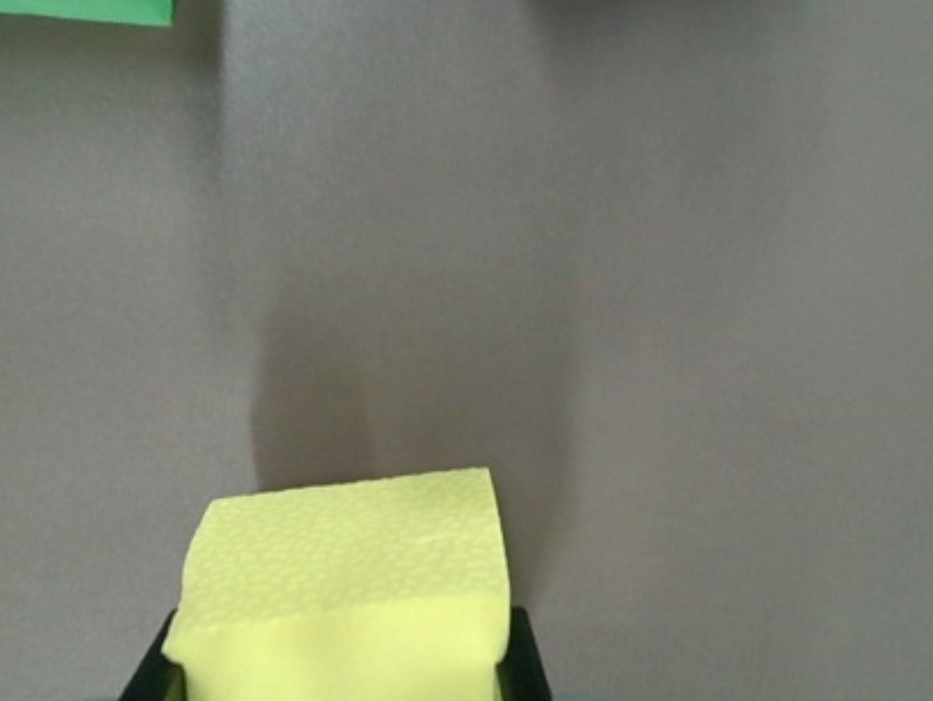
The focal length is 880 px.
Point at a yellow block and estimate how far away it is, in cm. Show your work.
Position in the image: (337, 638)
Edges: (185, 670), (492, 670)
Size in pixels = 492 − 185 = 307 px
Physical size ≈ 4.7 cm
Distance from the camera = focal length × physical size / size in pixels = 880 × 4.7 / 307 = 13.5 cm
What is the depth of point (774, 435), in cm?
21.4
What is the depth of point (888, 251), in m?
0.21
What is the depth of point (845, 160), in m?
0.20
